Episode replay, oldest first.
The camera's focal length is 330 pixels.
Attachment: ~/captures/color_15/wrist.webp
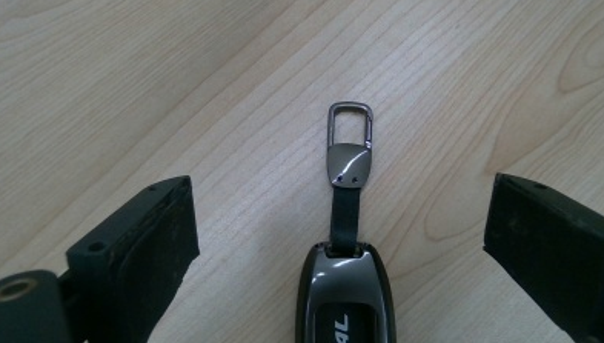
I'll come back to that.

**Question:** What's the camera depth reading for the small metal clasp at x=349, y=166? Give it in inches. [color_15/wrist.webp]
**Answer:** Estimated at 6.0 inches.

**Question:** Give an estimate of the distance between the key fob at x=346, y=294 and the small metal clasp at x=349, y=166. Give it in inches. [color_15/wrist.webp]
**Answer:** It's about 2.2 inches.

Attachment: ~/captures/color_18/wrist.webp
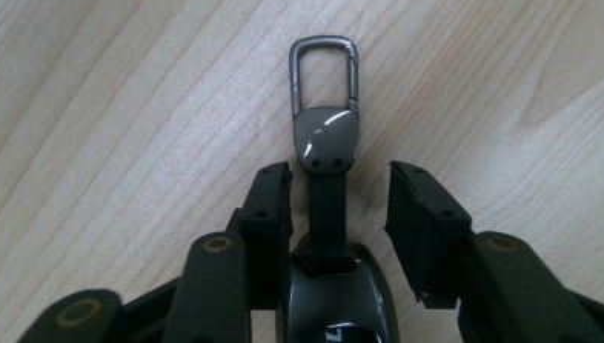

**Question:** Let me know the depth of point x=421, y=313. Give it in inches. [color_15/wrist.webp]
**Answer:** I'd estimate 5.8 inches.

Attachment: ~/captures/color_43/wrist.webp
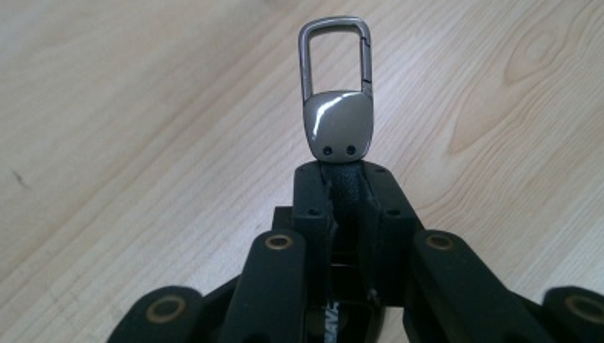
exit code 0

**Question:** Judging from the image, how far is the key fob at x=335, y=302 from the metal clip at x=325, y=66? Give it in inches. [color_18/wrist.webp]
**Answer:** Best guess: 2.8 inches.

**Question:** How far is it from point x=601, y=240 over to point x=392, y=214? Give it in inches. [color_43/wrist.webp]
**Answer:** Estimated: 6.1 inches.

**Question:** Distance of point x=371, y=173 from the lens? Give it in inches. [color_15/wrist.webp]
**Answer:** It's about 6.3 inches away.

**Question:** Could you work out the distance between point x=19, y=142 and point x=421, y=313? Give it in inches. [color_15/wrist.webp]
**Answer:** That's roughly 8.5 inches.

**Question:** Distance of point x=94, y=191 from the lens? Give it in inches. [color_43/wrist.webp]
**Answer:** Estimated at 7.5 inches.

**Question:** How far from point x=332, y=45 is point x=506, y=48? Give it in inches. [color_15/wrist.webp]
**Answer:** The distance is about 3.4 inches.

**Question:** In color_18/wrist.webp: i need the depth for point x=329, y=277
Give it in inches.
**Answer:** I'd say 3.5 inches.

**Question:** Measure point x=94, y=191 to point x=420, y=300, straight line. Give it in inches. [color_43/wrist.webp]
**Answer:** Close to 7.4 inches.

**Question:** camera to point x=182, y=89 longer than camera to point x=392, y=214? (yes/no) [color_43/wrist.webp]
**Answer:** yes

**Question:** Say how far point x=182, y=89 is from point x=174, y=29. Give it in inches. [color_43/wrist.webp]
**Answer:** ~1.7 inches

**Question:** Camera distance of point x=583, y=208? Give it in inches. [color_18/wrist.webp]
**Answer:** Maybe 4.5 inches.

